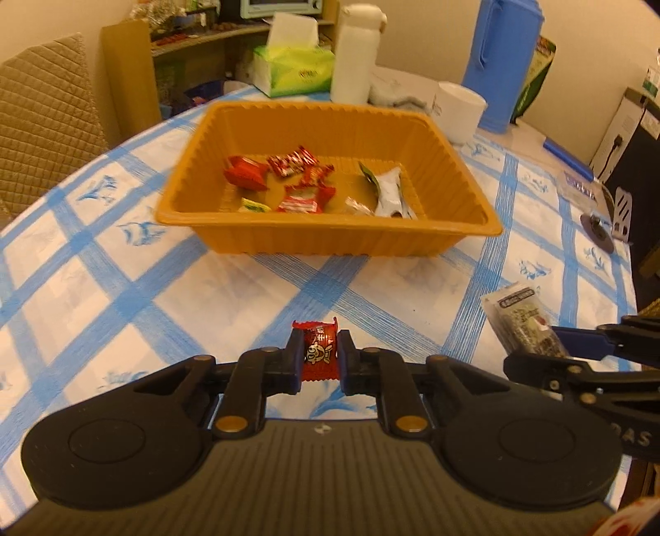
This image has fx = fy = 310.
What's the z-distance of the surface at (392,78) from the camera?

65.1 cm

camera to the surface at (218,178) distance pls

30.2 cm

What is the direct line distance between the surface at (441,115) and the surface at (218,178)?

35.3 cm

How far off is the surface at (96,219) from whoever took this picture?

27.3 cm

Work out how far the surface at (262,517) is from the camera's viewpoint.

3.6 cm

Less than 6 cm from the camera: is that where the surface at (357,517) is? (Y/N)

Y

